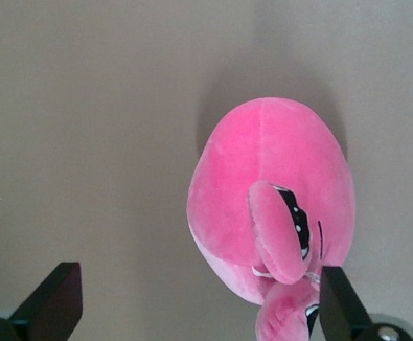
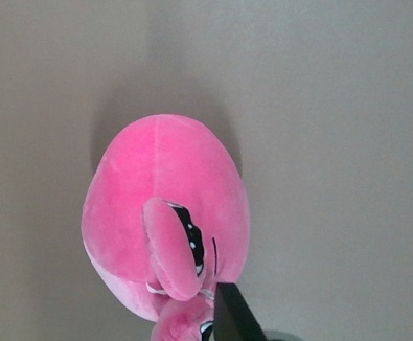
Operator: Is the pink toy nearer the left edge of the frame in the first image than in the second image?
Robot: No
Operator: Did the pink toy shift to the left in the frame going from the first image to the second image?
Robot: Yes
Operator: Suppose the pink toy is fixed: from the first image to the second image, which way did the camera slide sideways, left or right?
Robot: Right
